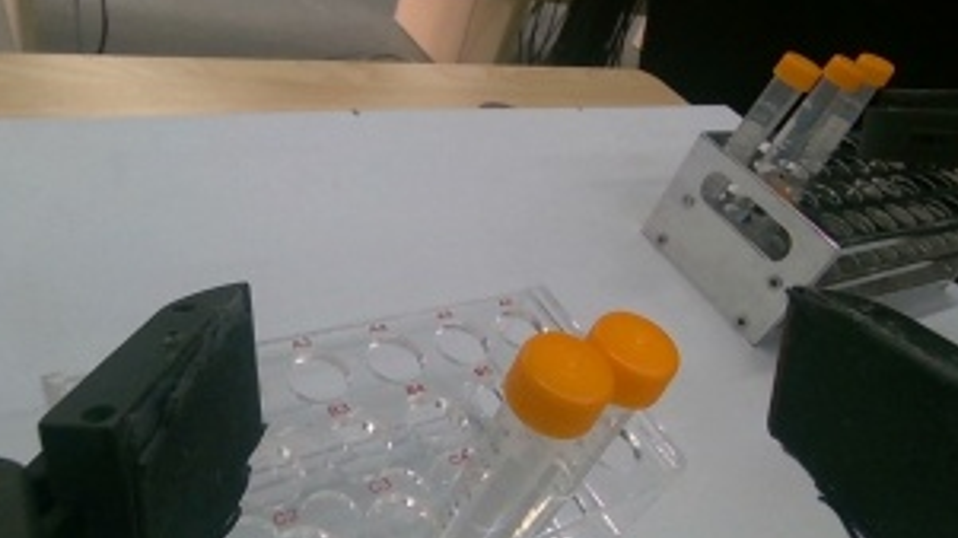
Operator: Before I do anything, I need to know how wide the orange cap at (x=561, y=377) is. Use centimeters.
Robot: 1.9 centimeters
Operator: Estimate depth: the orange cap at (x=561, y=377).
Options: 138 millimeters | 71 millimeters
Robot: 138 millimeters
